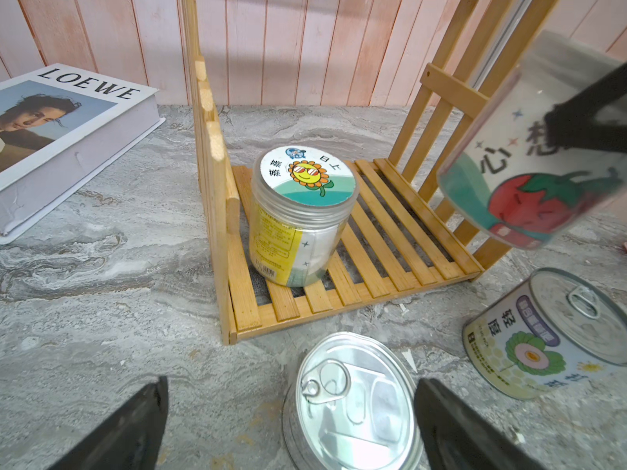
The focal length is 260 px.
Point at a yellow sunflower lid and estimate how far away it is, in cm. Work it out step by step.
Location: (307, 175)
Endpoints: (261, 160), (354, 191)
Span in the image = √((354 − 261)² + (191 − 160)²) = 98 px
Real span ≈ 7.4 cm
Depth = focal length × real span ÷ span in the image = 260 × 7.4 ÷ 98 = 19.6 cm
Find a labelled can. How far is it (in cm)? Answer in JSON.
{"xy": [555, 335], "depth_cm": 18.2}
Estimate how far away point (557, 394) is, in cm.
23.5
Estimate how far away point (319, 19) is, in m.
0.482
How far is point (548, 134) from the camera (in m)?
0.127
